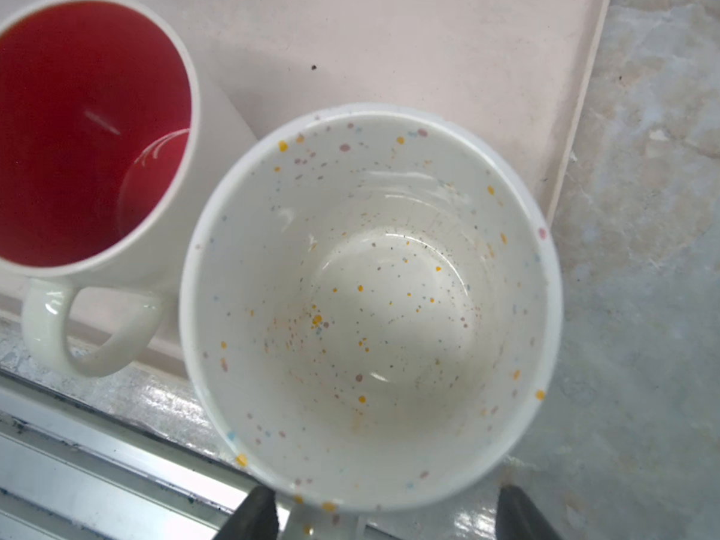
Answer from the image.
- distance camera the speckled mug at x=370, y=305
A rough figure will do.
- 18 centimeters
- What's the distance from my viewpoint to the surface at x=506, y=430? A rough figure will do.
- 9 centimeters
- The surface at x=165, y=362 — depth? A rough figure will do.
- 20 centimeters
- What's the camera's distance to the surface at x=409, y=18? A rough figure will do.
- 21 centimeters
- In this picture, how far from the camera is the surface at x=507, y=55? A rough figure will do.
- 20 centimeters
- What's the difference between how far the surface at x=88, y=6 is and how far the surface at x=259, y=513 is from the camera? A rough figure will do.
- 5 centimeters
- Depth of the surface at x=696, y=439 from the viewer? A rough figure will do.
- 16 centimeters
